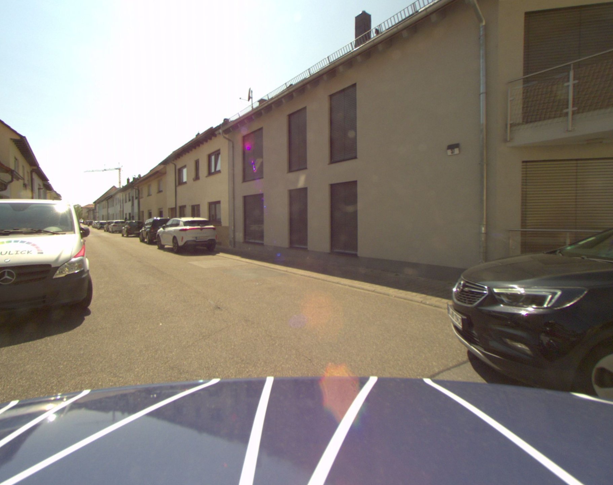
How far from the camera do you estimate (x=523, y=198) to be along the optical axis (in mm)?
6403

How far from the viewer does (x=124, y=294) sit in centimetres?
620

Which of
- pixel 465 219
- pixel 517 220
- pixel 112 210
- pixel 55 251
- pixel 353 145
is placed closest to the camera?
pixel 55 251

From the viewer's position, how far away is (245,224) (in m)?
14.6

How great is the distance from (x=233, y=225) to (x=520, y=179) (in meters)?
11.7

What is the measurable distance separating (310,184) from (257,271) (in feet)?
11.6

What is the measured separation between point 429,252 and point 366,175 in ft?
8.86

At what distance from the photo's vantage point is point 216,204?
17091 millimetres

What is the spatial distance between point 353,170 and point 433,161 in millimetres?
2374

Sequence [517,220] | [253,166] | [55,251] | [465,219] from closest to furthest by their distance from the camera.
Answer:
[55,251] → [517,220] → [465,219] → [253,166]

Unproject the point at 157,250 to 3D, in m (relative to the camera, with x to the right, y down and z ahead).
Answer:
(-7.67, 0.44, 14.80)

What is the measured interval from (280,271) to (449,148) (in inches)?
216

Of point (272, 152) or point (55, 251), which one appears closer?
point (55, 251)

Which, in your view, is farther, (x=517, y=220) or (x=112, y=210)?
(x=112, y=210)

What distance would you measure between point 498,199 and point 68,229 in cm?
850

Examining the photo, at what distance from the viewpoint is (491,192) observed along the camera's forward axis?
649cm

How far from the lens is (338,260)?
32.1ft

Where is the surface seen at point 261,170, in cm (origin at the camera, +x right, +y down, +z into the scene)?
(-204, -314, 1308)

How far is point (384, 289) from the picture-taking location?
7301 millimetres

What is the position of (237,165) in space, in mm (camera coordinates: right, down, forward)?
(-3470, -3779, 14581)

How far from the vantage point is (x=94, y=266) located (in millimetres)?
9798

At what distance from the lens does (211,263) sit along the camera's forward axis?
10880 millimetres

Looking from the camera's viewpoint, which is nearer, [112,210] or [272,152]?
[272,152]
